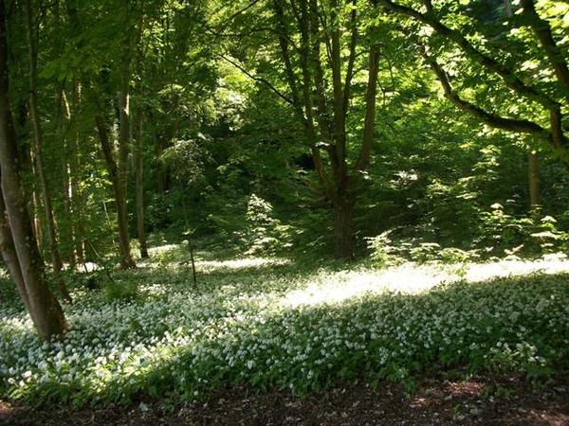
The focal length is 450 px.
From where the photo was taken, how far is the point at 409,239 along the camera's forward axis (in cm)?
1542

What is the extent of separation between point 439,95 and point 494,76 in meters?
4.13

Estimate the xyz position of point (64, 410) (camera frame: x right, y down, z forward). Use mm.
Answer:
(-2886, 2588, 5926)

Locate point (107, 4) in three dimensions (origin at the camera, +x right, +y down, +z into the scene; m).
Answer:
(-2.98, -3.53, 7.64)

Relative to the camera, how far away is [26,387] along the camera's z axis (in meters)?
6.33

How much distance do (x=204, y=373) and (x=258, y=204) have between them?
17.2 m

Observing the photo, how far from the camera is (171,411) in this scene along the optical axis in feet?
18.0

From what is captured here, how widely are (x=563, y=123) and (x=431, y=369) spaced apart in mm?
5813

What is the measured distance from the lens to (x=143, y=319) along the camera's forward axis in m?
8.52

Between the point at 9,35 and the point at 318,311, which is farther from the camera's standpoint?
the point at 9,35

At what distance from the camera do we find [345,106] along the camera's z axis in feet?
45.2

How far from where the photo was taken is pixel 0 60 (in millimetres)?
7266

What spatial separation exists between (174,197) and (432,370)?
23.8 metres

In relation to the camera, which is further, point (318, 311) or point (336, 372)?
point (318, 311)

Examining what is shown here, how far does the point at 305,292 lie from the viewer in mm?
9617

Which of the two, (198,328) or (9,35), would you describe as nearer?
(198,328)

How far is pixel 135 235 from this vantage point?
3550cm

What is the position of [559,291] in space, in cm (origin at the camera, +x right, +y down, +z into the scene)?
(441, 126, 727)

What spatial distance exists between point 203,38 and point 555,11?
8291mm

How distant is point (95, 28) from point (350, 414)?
6.22 metres

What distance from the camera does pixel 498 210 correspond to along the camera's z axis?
1393cm

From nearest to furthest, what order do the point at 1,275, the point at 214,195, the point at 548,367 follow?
1. the point at 548,367
2. the point at 1,275
3. the point at 214,195

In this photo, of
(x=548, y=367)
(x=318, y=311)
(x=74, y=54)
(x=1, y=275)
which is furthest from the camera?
(x=1, y=275)
